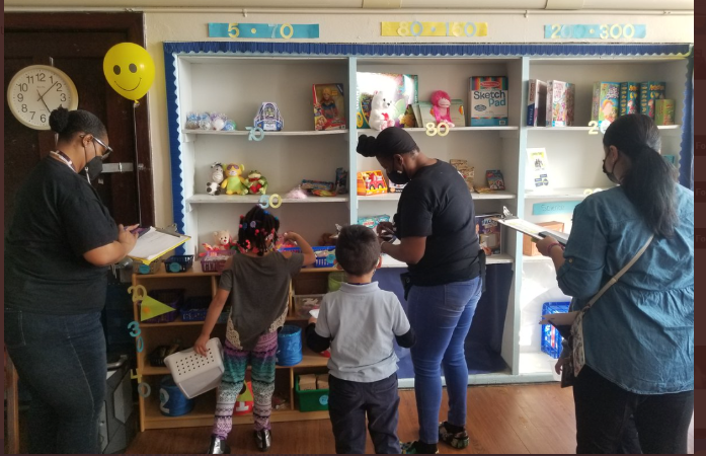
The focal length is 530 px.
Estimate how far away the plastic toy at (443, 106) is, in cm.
308.4
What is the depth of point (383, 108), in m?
2.910
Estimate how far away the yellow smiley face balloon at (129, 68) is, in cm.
247.2
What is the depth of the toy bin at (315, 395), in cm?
278.7
